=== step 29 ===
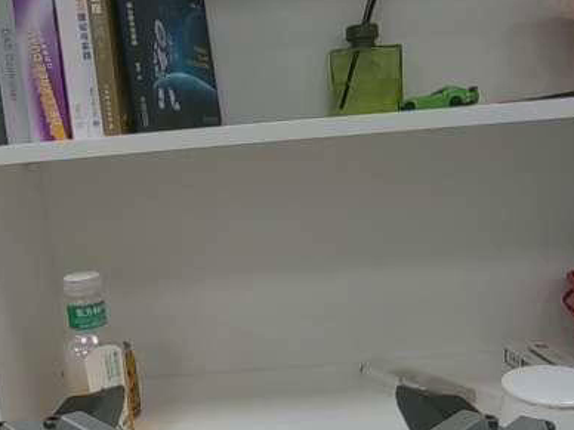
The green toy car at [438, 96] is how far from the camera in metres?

About 0.58 meters

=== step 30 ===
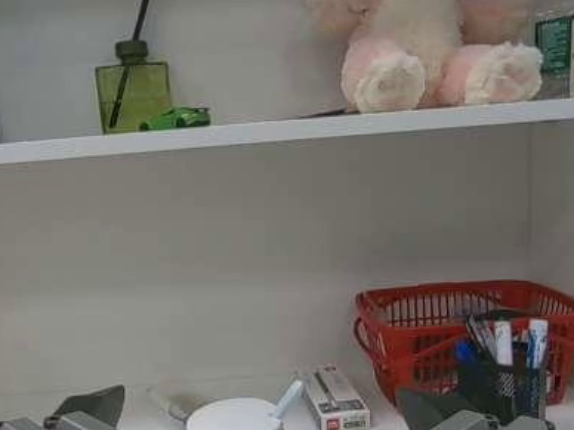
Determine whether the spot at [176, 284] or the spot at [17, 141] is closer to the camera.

The spot at [17, 141]

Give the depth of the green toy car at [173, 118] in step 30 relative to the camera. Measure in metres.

About 0.57 meters

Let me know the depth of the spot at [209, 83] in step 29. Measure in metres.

About 0.76 meters

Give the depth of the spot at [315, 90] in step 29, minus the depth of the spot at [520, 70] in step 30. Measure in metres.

0.21 meters

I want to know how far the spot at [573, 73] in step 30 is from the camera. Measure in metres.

About 0.62 meters

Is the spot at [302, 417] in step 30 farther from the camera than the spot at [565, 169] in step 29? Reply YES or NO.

NO

